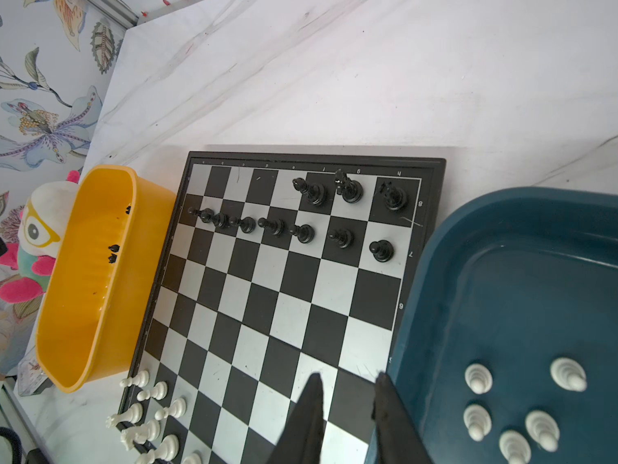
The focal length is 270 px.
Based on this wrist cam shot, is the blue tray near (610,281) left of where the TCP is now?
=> no
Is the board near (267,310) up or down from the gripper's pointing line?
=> down
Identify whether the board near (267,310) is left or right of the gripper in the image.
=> left
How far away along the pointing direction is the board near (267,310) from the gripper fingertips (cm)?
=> 13.1 cm
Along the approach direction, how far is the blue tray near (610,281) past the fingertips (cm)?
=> 6.6 cm
